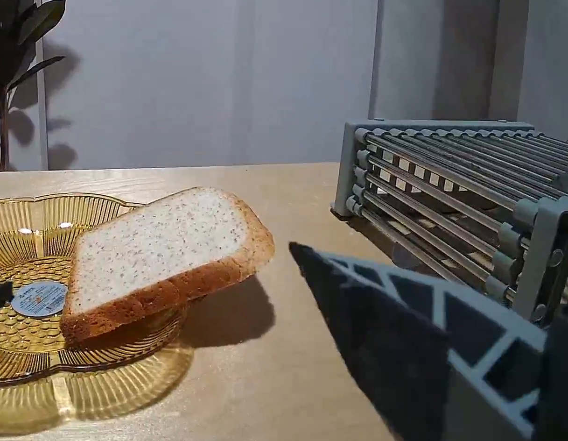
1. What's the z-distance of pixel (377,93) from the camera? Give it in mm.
Approx. 2080mm.
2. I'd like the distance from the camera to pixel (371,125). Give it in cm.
Approx. 43.7cm.
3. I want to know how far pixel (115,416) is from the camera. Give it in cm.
Approx. 21.6cm.
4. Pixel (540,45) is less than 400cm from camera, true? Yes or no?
Yes.
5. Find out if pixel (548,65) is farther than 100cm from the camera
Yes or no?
Yes.
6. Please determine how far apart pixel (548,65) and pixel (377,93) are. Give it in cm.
Approx. 81.6cm.
